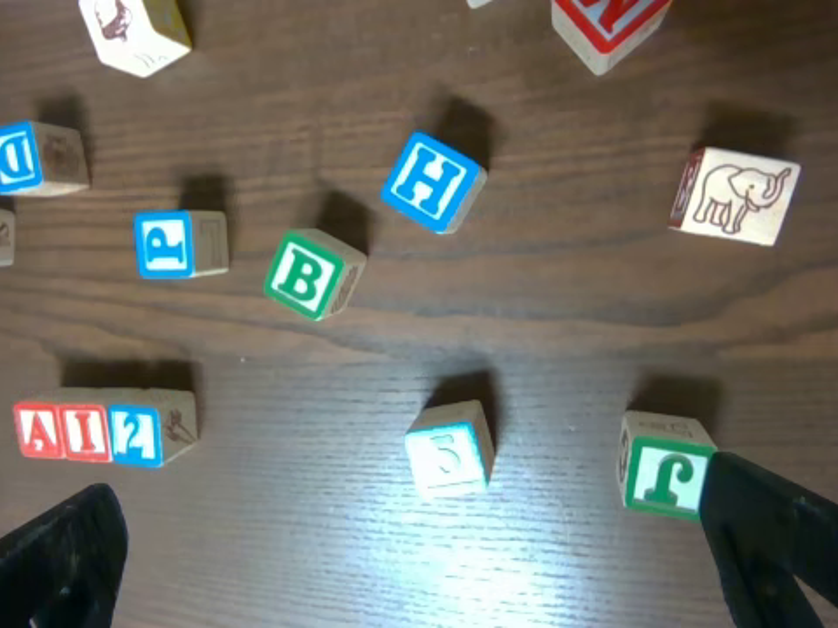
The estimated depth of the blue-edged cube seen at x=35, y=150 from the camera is 26.7 cm.
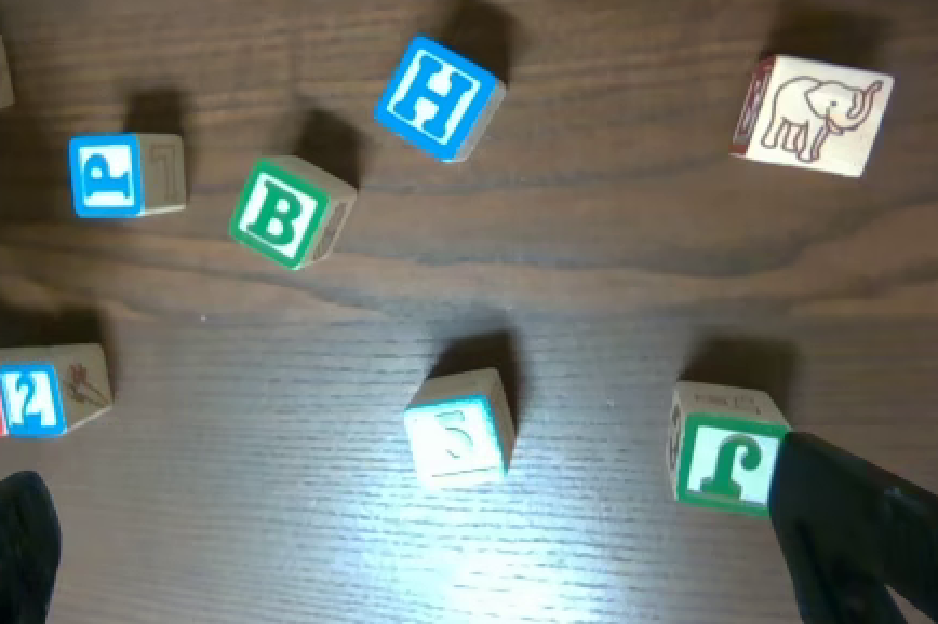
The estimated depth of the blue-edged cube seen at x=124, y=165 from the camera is 25.3 cm.
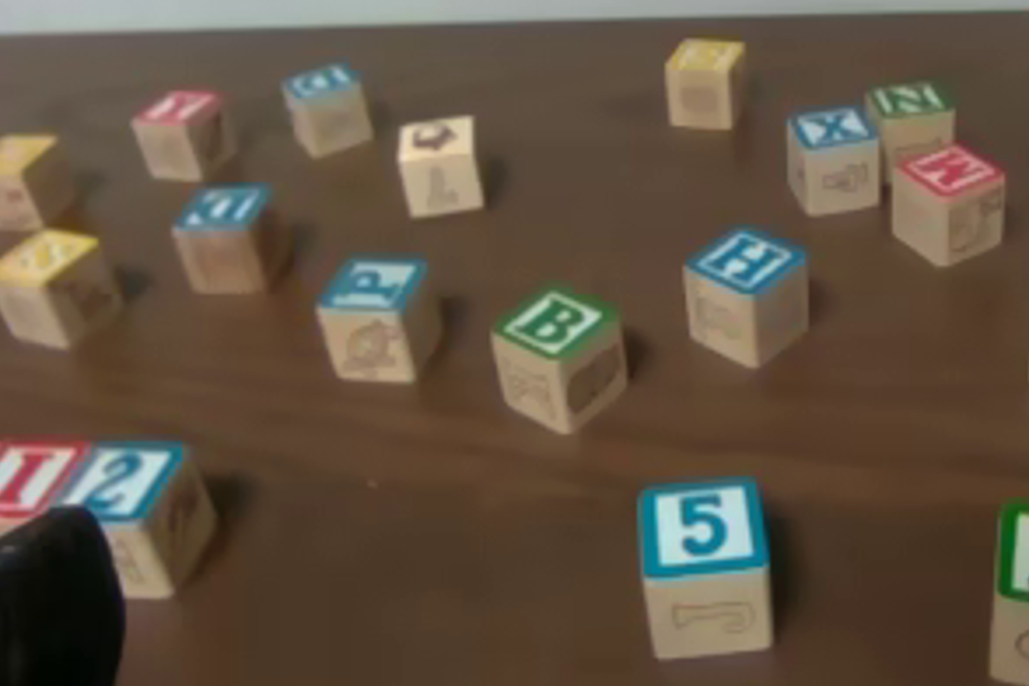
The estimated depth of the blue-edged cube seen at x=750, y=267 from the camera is 37.0 cm.
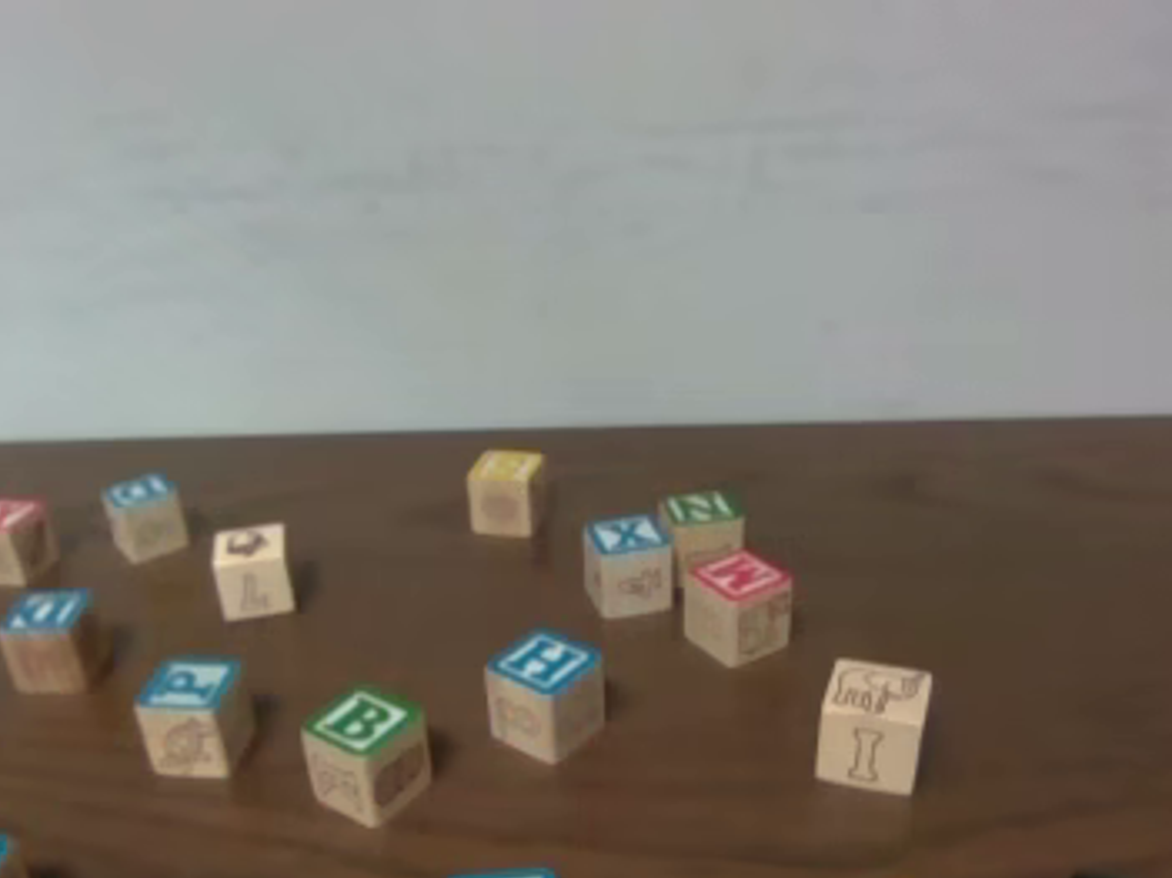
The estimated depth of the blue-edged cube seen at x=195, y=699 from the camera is 37.2 cm.
